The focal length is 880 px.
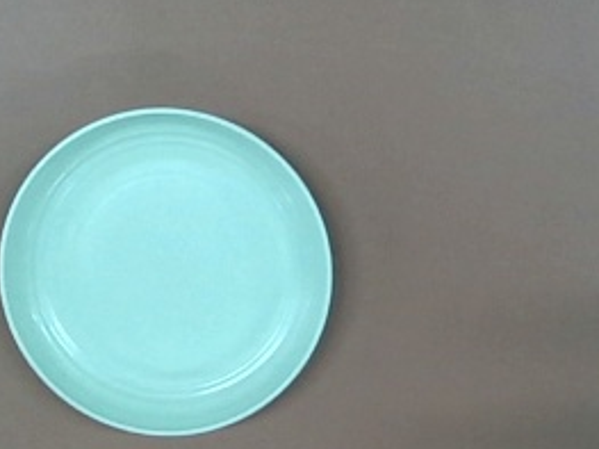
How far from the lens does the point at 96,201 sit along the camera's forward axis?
53.6cm

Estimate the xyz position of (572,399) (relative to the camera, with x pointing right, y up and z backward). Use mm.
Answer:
(176, -113, -565)

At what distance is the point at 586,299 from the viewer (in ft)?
1.830

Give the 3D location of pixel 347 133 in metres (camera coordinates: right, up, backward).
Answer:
(0.029, 0.055, -0.543)

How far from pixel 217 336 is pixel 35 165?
154mm

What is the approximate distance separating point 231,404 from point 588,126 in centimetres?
27.8

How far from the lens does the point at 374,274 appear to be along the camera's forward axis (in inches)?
21.76

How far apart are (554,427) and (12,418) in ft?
1.151

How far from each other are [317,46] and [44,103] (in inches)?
6.64

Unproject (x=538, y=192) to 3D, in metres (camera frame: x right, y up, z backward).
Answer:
(0.147, 0.019, -0.550)

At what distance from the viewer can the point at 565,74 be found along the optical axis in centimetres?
54.2

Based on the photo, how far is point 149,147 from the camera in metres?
0.531

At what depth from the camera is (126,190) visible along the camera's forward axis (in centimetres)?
53.6

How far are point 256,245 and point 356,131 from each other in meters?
0.092

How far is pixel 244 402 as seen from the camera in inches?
21.37

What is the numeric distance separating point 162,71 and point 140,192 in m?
0.074

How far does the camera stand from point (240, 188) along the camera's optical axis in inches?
21.16

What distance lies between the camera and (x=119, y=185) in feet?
1.757
